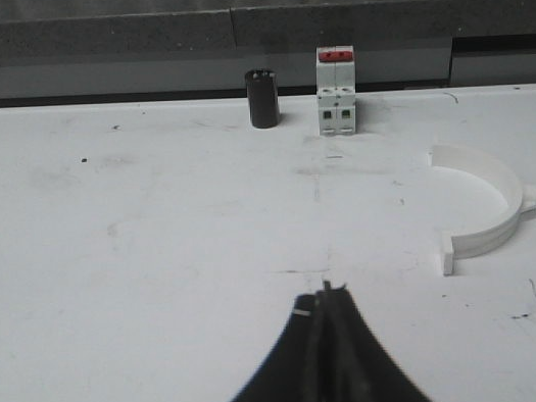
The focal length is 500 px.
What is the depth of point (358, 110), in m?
0.523
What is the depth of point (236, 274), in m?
0.339
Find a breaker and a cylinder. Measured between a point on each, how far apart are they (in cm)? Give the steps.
Breaker: at (336, 69), depth ≈ 45.9 cm
Cylinder: at (259, 80), depth ≈ 47.7 cm
Difference in the image plane ≈ 7.2 cm
Depth difference = 47.7 − 45.9 = 1.8 cm
Total distance = √(difference in the image plane² + depth difference²) = √(7.2² + 1.8²) = 7.4 cm
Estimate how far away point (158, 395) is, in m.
0.269
